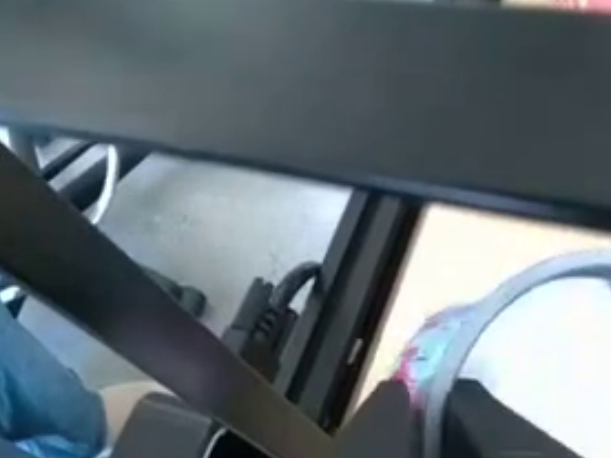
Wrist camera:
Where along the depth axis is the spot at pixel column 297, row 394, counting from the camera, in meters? 0.215 m
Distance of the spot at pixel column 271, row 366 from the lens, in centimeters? 20.4 cm
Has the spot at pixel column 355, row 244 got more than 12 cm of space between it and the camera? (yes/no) Yes
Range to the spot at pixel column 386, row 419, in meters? 0.086 m
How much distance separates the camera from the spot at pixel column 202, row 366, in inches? 4.4 in
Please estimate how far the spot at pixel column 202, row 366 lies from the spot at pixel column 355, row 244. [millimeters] 134 mm
